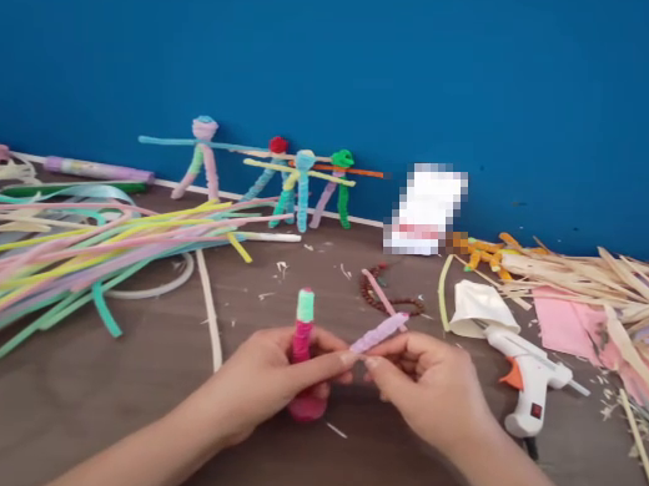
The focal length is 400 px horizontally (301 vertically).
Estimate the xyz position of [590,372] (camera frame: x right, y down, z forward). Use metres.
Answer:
(0.288, 0.191, 0.415)

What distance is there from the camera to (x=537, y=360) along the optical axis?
39.5 cm

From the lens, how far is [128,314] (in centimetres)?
41.0

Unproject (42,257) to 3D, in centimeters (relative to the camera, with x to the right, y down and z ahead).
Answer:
(-22.3, 1.1, 39.1)

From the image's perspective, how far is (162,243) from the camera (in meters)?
0.437

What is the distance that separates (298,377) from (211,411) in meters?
0.053

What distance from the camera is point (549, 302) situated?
49.1 cm

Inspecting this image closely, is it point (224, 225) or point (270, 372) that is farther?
point (224, 225)

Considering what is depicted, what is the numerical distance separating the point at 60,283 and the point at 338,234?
0.935ft

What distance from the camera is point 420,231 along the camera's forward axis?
52.7 centimetres

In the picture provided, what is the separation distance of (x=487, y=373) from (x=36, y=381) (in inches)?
14.51

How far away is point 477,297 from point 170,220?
348 mm

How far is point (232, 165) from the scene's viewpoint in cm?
50.3

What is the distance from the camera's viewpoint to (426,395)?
27.9 cm

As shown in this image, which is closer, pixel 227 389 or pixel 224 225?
pixel 227 389

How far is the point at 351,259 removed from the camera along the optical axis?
1.665 feet

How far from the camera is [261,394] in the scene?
28.2 cm

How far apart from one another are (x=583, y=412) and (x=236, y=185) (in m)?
0.505

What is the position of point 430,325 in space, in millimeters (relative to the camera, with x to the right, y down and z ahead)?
(117, 119, 443)

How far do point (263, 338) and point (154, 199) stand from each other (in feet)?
1.059
